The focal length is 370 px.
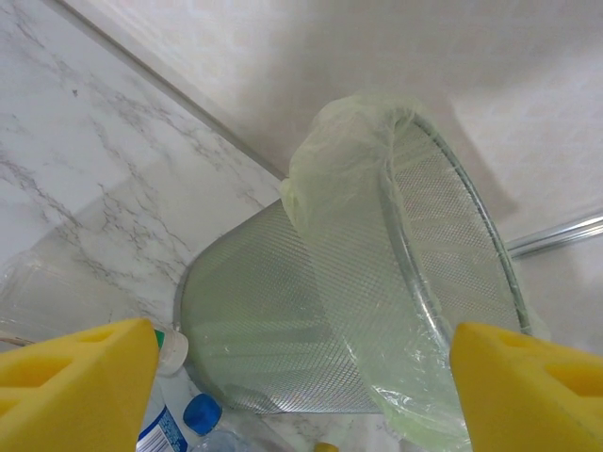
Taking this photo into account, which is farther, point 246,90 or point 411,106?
point 246,90

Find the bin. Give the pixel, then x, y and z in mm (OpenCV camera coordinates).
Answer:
(311,320), at (8, 69, 264)

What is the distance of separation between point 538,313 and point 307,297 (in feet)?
2.226

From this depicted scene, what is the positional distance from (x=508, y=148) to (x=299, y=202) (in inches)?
18.59

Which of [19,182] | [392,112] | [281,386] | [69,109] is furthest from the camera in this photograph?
[69,109]

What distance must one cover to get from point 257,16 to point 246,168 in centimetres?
21.3

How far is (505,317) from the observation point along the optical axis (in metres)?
0.369

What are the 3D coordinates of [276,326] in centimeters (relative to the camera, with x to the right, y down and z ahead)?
(-1.9, 8.0, 28.9)

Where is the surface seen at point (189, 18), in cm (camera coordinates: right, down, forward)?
(-13.9, -25.9, 46.0)

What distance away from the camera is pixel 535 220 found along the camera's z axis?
0.745 m

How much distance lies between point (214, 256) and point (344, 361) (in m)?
0.181

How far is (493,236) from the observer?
40.5 cm

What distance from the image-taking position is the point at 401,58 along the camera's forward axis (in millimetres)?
484

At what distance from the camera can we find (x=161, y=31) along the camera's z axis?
0.475m

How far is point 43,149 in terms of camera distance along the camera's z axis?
358mm

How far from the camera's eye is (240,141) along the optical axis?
1.971 feet

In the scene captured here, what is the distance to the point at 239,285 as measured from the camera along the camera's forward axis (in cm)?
32.3

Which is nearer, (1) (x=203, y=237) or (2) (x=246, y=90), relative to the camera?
(1) (x=203, y=237)
